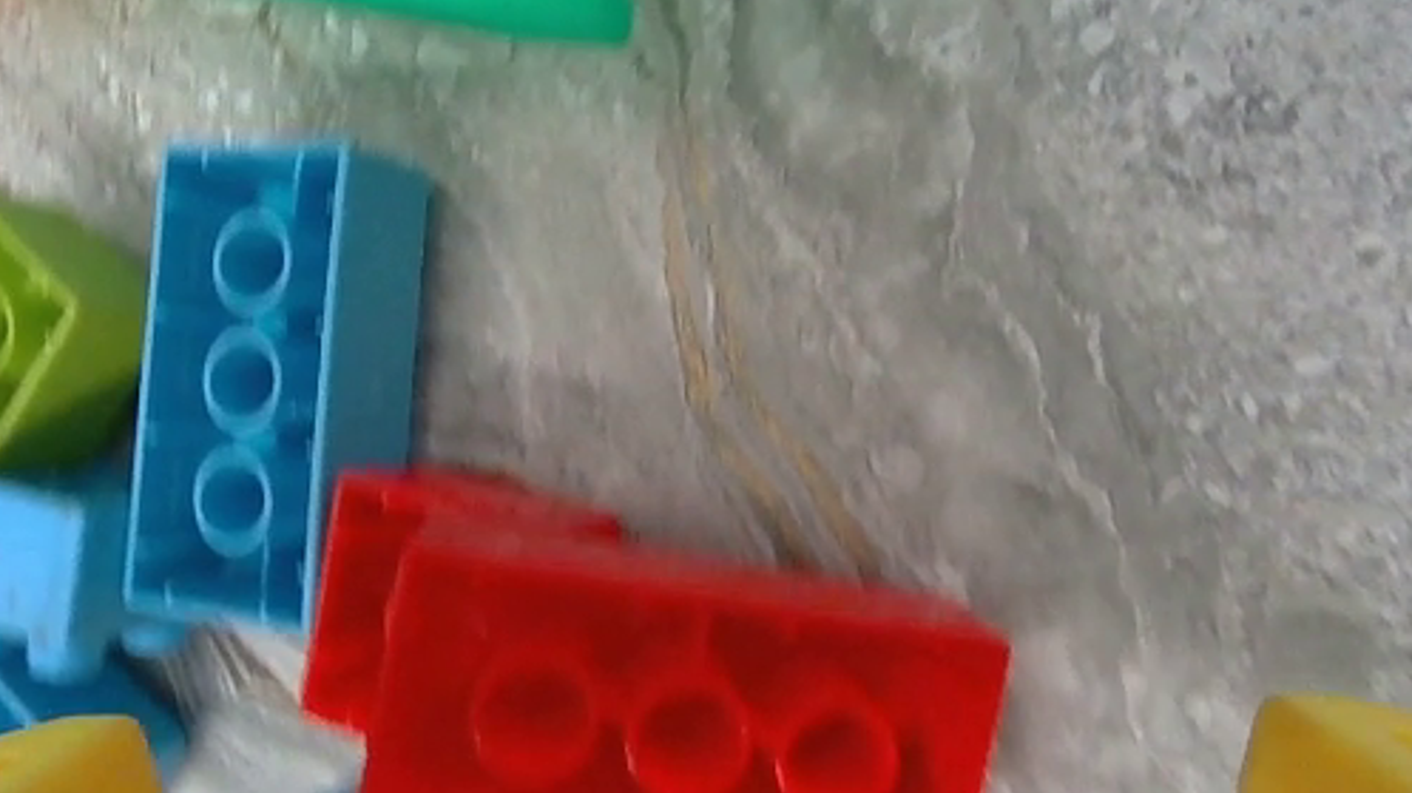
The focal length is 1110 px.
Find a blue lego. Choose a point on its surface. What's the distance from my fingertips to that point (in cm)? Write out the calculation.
Where the fingertips would meet: at (701, 759), depth ≈ 9.3 cm
Blue lego: at (291, 251), depth ≈ 14.6 cm
Ahead = object depth − fingertip depth = 14.6 − 9.3 = 5.3 cm
Right of the fingertips ≈ -5.3 cm
Down from the fingertips ≈ -4.7 cm
Straight-line distance = √(ahead² + right² + down²) = √(5.3² + (-5.3)² + (-4.7)²) = 8.8 cm
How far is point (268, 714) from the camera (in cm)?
17.1
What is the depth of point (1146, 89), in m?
0.132
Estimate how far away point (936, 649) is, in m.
0.116
